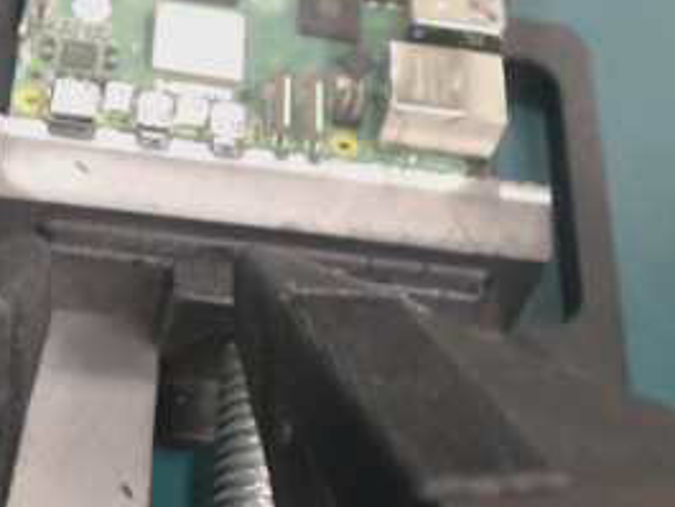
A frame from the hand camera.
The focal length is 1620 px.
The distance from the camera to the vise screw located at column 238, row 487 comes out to 0.274 meters.
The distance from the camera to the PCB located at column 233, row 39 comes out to 0.311 meters.
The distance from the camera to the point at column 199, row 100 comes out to 0.300 meters.
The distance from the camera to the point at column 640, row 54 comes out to 0.415 meters.
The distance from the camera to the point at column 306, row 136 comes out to 0.303 meters.
